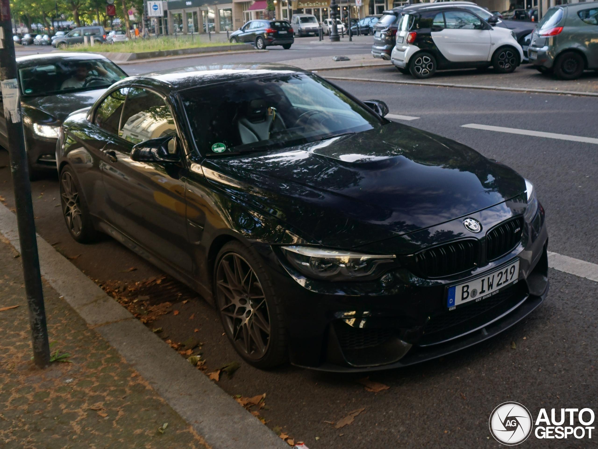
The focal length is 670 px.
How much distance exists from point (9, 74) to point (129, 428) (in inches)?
70.8

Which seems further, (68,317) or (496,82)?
(496,82)

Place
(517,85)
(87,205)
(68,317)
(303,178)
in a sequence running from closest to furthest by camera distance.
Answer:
(303,178), (68,317), (87,205), (517,85)

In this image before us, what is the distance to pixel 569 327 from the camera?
3793mm

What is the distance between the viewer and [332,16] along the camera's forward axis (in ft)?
131

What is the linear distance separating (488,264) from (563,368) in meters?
0.66

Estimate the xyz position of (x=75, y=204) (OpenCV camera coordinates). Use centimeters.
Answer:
(-201, -18, 603)

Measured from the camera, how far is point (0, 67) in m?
3.25

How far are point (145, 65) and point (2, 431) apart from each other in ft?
93.7

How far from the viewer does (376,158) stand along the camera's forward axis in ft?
12.9

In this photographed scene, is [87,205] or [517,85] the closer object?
[87,205]

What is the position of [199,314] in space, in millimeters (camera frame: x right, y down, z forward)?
(-674, 608, 4535)

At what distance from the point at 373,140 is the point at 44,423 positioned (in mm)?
2548

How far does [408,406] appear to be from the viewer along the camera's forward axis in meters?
3.20

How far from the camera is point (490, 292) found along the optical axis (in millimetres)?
3383

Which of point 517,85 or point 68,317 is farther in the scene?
point 517,85

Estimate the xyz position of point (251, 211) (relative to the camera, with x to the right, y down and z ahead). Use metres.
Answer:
(-0.25, -0.07, 3.51)

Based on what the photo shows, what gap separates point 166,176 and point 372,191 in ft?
4.80

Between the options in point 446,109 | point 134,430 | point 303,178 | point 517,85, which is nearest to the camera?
point 134,430

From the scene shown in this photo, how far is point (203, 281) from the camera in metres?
4.02

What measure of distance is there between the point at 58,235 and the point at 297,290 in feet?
13.4

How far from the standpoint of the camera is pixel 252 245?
3.40 m

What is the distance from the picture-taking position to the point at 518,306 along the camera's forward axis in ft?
11.8
